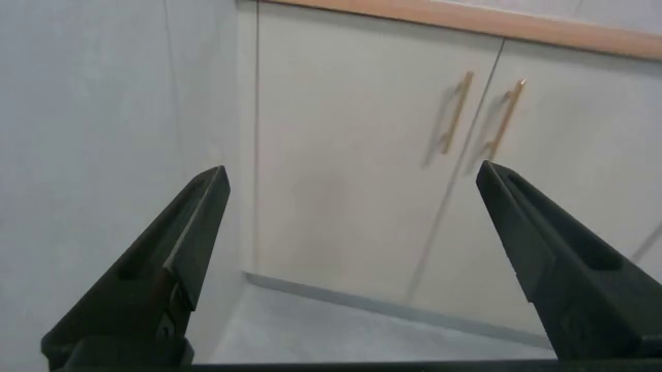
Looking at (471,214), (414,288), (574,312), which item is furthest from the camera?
(414,288)

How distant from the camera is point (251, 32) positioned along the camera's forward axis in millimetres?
544

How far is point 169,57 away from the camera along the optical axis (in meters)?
0.38

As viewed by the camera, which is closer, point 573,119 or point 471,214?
point 573,119

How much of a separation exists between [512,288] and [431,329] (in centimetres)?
25.7

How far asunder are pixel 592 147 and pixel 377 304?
0.61 meters

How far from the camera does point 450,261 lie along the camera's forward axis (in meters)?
0.76

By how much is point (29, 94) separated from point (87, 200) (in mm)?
108

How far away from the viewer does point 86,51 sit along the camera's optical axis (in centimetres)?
28.3

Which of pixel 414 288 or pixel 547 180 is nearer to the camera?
pixel 547 180

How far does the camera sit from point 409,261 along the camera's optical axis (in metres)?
0.78

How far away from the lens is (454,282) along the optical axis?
0.79 metres

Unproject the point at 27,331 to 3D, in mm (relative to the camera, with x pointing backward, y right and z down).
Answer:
(-289, -261, 123)

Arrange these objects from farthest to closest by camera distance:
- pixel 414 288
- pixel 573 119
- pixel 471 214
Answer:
pixel 414 288 > pixel 471 214 > pixel 573 119

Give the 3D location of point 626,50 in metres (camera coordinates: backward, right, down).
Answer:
(-0.485, 0.432, -0.202)

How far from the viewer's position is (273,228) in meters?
0.77

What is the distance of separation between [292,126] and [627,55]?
20.93 inches

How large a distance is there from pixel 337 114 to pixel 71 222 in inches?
16.65

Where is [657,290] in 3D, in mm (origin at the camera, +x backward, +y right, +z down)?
(-75, 74, 23)

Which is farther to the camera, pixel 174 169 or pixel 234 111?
pixel 234 111

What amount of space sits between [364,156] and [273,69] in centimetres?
22.5

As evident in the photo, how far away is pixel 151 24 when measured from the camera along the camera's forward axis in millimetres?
344

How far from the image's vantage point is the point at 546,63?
517 mm
